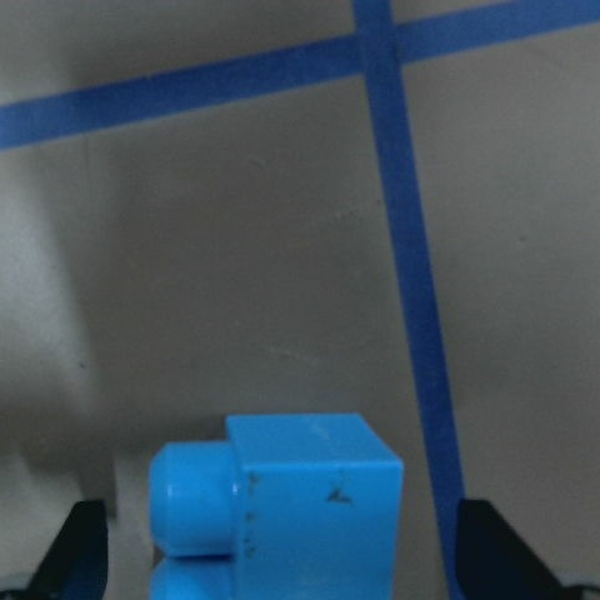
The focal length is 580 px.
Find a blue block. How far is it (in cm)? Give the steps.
Position in the image: (280, 511)
Endpoints: (151, 506), (398, 506)
Size in the image = 398 - 151 = 247 px
Physical size ≈ 5.8 cm
Distance from the camera = focal length * physical size / size in the image = 580 * 5.8 / 247 = 13.6 cm
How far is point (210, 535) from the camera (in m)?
0.136
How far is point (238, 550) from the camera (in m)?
0.133
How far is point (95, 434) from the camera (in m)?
0.155
